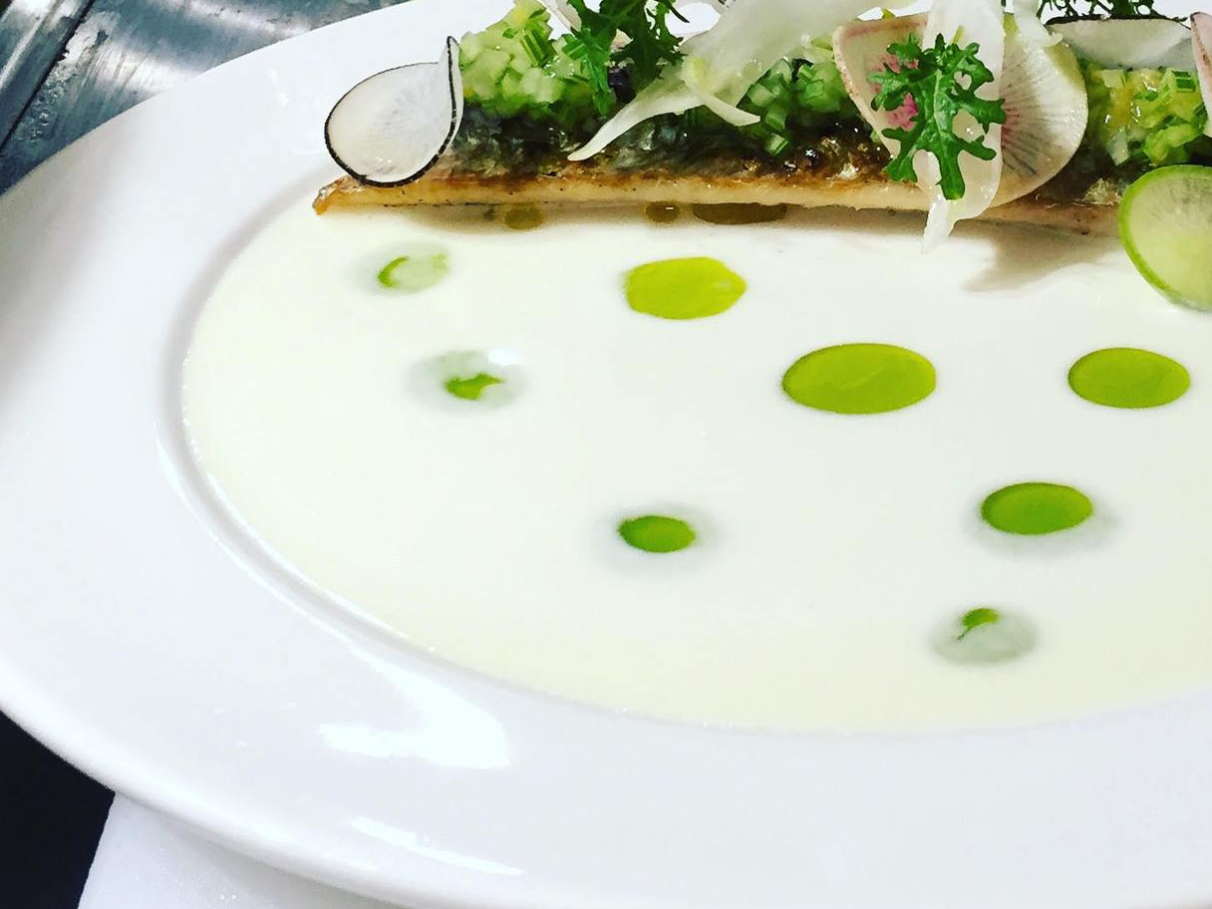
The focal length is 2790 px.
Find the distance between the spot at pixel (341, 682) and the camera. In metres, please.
approx. 0.328 metres

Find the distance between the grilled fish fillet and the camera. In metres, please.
approx. 0.439 metres

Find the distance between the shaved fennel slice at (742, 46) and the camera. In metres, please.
approx. 0.440 metres

